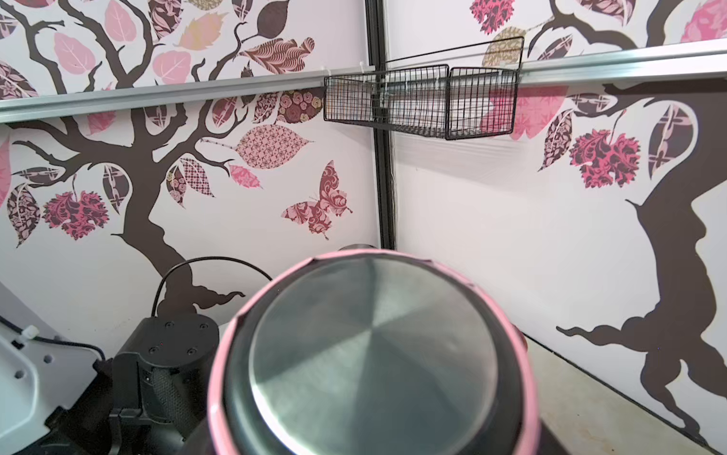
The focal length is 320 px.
1. Find the distance between the spot at [121, 300] and the spot at [106, 15]. Use centimetres.
47.2
2. What's the distance from my viewpoint to the spot at [538, 263]? Use centimetres.
55.5
3. Taking the spot at [461, 287] as the reference, how far behind it is the spot at [723, 112] in depth? Use centimetres.
25.4
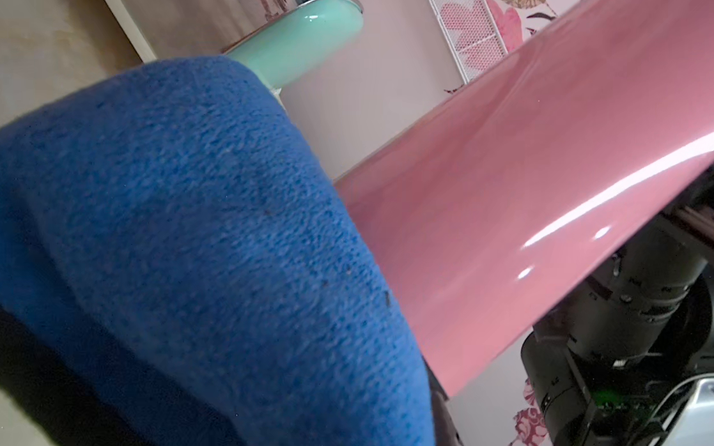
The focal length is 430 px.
4. Find the distance between the spot at [163, 91] and the spot at [578, 141]. Use centimetres.
8.8
5. What's the distance from my viewpoint to the spot at [163, 91]? Use centimetres.
7.3
6. Taking the spot at [225, 155] as the reference, how far behind it is the spot at [704, 340] in depth? Use centimetres.
16.2
